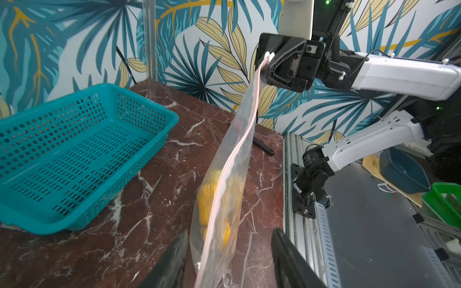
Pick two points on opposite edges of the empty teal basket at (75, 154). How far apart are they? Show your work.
Real size ≈ 28.6 cm
Edges: (63, 96), (103, 208)
Size in pixels = √((103 - 63)² + (208 - 96)²) = 119 px
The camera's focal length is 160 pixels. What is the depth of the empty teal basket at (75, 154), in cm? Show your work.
Distance = focal length × real size / size in pixels = 160 × 28.6 / 119 = 38.5 cm
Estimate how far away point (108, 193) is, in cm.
33.0
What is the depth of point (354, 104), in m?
0.672
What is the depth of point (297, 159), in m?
0.680
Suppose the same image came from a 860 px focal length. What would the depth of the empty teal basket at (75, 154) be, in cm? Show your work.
Distance = focal length × real size / size in pixels = 860 × 28.6 / 119 = 206.7 cm
